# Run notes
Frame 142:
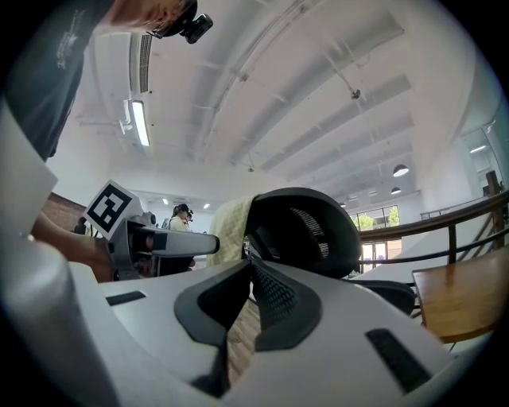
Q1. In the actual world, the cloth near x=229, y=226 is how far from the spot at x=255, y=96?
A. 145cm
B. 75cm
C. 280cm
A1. C.

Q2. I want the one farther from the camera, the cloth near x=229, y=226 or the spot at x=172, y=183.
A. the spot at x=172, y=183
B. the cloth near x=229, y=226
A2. A.

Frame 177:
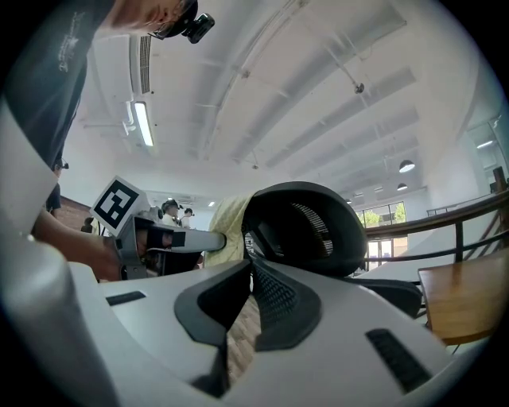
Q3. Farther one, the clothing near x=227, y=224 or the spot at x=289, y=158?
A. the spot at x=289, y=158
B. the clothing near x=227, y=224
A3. A.

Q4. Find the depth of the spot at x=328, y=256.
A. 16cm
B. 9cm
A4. A.

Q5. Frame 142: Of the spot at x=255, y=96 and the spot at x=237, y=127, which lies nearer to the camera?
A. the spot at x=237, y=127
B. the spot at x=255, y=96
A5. B.

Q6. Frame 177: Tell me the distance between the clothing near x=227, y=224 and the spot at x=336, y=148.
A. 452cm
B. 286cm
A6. A.

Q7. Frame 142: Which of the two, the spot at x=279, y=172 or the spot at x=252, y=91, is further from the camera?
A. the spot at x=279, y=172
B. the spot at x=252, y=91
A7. A.

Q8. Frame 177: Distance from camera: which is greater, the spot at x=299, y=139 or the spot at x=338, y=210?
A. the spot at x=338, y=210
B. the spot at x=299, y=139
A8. B.

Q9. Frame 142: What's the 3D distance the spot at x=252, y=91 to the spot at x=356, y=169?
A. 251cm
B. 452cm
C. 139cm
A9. B.

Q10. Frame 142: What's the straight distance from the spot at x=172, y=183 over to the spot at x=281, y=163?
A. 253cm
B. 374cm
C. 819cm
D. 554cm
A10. B.

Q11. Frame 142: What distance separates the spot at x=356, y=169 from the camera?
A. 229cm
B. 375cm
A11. B.

